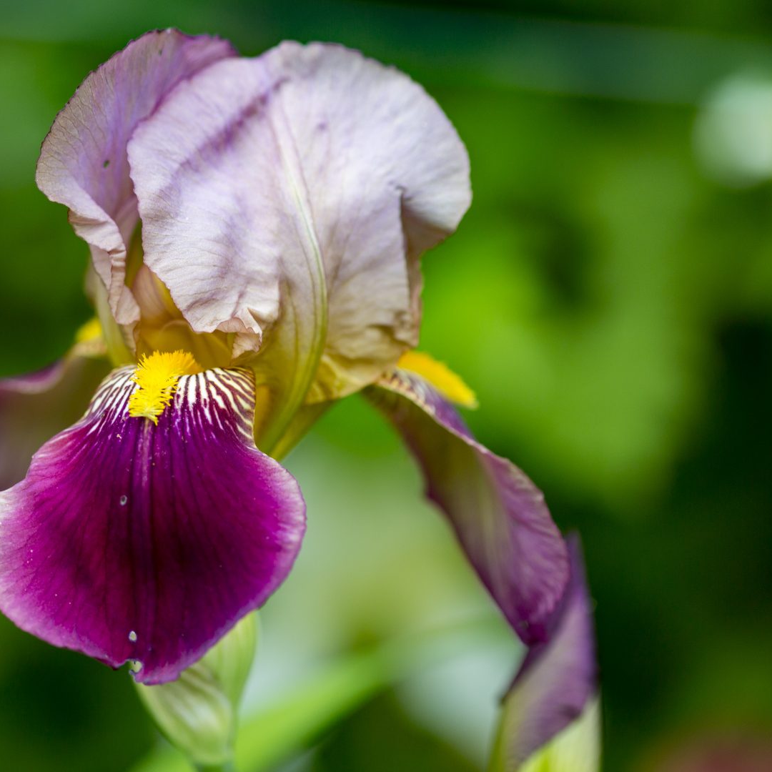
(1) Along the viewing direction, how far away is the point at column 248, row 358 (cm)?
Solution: approximately 28.3 cm
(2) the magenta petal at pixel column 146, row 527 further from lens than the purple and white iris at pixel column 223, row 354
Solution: no
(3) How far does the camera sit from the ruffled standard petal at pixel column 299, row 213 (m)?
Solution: approximately 0.276 m
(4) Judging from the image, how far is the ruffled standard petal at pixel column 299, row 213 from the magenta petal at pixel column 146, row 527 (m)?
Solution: approximately 0.059 m
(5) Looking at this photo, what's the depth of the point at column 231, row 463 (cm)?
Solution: approximately 25.9 cm
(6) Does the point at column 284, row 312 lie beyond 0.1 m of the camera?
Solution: yes
